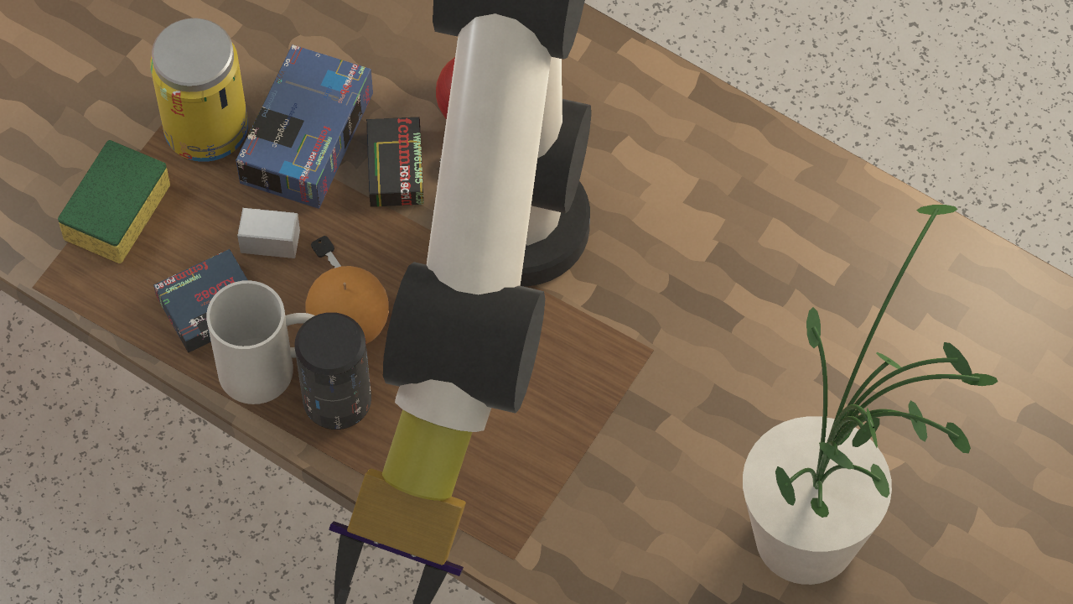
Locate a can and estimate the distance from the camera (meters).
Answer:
(333, 370), 2.682 meters

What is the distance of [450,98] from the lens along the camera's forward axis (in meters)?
2.477

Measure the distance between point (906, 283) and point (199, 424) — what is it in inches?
41.10

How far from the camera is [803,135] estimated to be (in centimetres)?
294.9

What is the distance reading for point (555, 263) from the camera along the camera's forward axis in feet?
9.314

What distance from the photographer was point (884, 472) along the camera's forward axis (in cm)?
263.3

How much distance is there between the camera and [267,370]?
274.8 cm

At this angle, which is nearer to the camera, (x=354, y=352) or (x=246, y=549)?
(x=354, y=352)

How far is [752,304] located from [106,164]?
65.5 cm

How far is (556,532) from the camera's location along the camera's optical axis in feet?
8.979

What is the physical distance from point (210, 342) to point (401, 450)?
434mm

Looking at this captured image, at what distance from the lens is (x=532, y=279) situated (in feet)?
9.345

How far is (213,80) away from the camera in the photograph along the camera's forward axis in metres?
2.811

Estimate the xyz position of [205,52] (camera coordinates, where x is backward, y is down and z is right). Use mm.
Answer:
(-2824, -242, -321)

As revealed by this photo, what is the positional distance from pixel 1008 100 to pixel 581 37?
95.2cm

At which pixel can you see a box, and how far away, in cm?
(196, 295), 282.8 cm

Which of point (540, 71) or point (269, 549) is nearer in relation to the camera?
point (540, 71)

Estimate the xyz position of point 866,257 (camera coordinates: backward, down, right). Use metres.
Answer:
(-2.880, -0.044, 0.327)

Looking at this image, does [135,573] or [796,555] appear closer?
[796,555]
